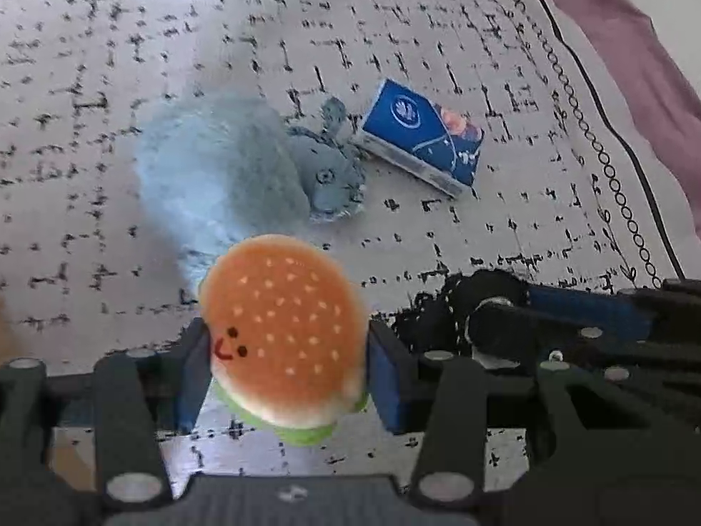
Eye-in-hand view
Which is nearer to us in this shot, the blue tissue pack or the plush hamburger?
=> The plush hamburger is the nearer one.
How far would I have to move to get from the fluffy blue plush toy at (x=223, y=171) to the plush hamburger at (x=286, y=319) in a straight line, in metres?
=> Estimated: 0.088 metres.
